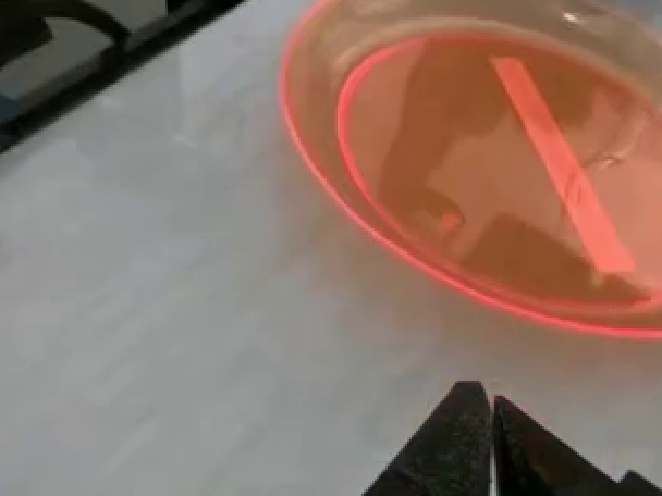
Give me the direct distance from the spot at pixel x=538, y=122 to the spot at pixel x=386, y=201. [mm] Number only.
66

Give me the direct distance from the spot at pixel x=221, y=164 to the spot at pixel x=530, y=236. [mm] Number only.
84

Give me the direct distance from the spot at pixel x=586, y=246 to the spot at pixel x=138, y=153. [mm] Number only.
120

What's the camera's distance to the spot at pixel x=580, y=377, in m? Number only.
0.161

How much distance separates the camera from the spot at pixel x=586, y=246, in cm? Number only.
18.4

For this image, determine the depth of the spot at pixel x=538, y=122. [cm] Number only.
21.8

